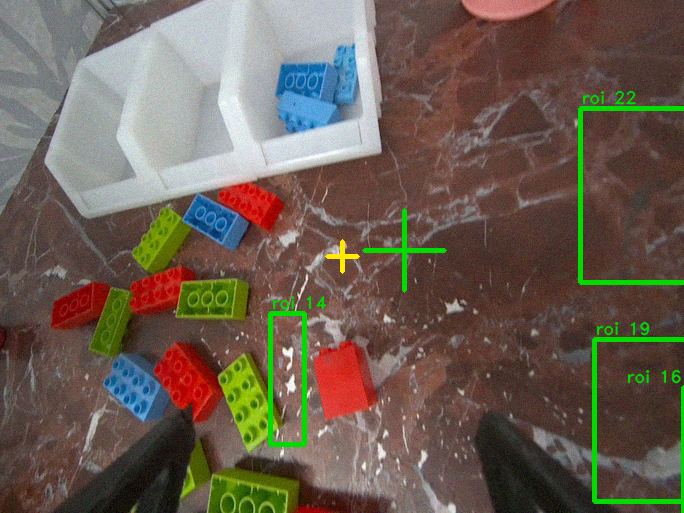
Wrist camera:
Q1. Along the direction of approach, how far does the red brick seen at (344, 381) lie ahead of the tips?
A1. Counting only the direction the gripper points, the red brick seen at (344, 381) is ahead of the jaw tips by 7.8 cm.

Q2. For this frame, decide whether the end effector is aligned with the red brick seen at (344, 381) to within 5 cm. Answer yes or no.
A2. No.

